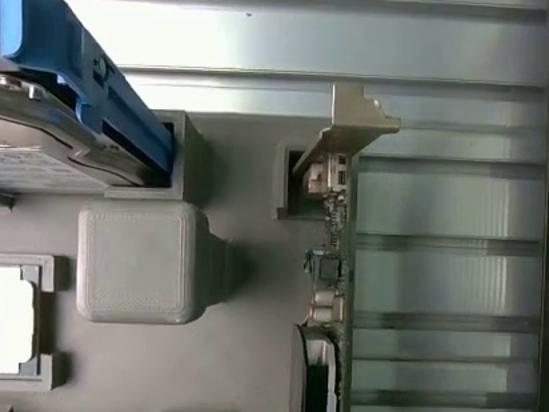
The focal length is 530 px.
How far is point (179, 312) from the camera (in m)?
0.121
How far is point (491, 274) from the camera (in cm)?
26.9
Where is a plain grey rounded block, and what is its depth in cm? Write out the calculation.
Location: (153, 267)
Edges: (153, 202), (153, 323)
Apparent span = 323 - 202 = 121 px
Actual span: about 2.8 cm
Distance = focal length * actual span / apparent span = 530 * 2.8 / 121 = 12.3 cm
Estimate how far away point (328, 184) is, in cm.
18.6
